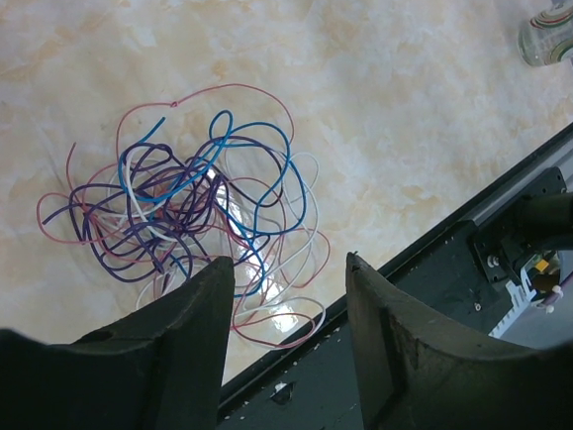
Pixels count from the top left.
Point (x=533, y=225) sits 415 mm from the camera.
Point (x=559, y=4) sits 450 mm from the camera.
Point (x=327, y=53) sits 341 mm from the camera.
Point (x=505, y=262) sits 415 mm from the camera.
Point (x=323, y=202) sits 328 mm from the camera.
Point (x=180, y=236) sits 268 mm from the camera.
